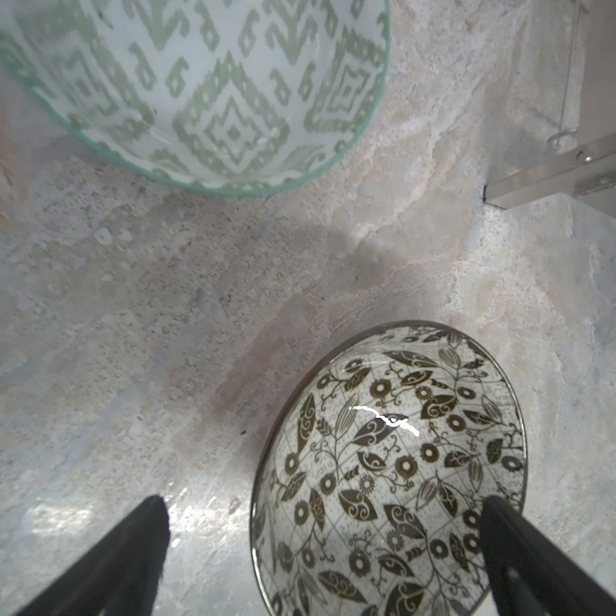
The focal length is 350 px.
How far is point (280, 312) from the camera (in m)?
0.165
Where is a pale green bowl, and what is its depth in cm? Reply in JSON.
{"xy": [224, 95], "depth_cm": 14.4}
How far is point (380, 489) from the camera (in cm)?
17.6
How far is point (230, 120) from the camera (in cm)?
14.3
